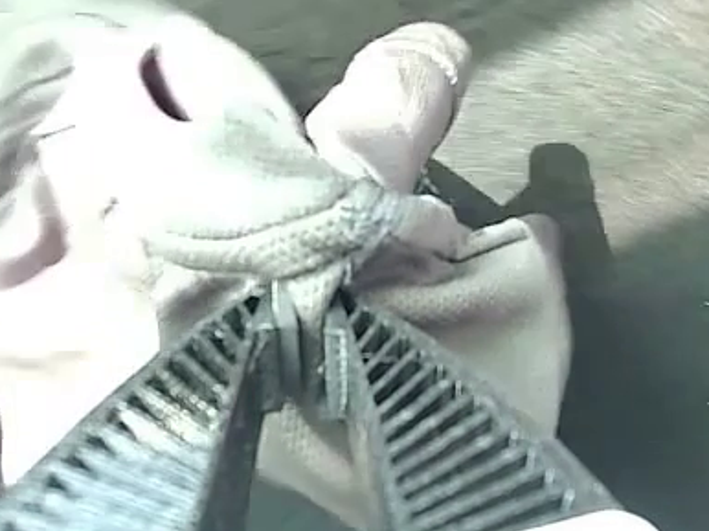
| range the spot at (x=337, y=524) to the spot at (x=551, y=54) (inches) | 7.2 |
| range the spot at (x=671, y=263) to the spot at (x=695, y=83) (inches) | 2.5 |
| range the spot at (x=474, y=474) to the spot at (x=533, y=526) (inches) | 0.4 |
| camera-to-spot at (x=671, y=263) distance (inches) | 11.5 |
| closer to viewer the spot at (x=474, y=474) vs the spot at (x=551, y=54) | spot at (x=474, y=474) |
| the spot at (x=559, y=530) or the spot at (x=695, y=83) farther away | spot at (x=695, y=83) |
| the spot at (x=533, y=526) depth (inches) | 3.4 |
